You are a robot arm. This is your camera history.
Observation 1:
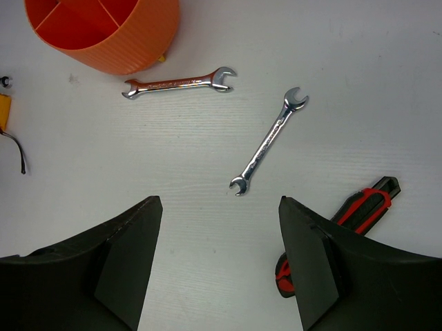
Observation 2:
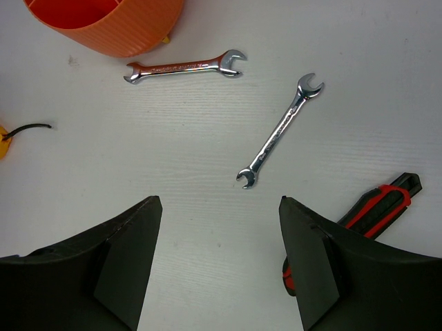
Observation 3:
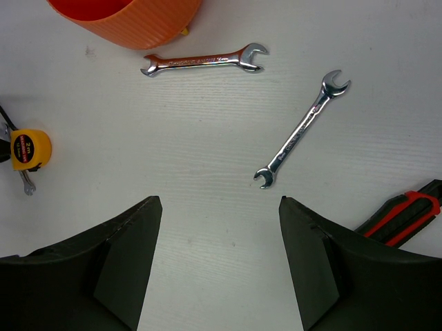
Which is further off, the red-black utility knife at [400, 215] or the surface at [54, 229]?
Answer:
The surface at [54, 229].
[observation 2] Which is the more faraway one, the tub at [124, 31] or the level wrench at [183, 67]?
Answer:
The level wrench.
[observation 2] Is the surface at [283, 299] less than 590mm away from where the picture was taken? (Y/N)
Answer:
Y.
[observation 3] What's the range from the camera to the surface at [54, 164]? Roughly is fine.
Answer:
380mm.
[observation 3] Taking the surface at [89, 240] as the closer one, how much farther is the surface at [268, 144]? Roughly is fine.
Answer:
195mm.
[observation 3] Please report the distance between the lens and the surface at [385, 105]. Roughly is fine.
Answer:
243mm.
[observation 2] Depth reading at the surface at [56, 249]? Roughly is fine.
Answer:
75mm.
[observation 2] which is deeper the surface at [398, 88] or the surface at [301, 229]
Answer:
The surface at [398, 88].
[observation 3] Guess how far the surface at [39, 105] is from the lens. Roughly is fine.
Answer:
387mm.
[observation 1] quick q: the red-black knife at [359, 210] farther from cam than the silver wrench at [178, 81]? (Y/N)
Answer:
N.
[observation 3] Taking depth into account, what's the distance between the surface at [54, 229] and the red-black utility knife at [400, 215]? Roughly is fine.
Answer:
422mm.
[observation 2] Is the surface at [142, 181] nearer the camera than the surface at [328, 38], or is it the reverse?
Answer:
The surface at [328, 38].
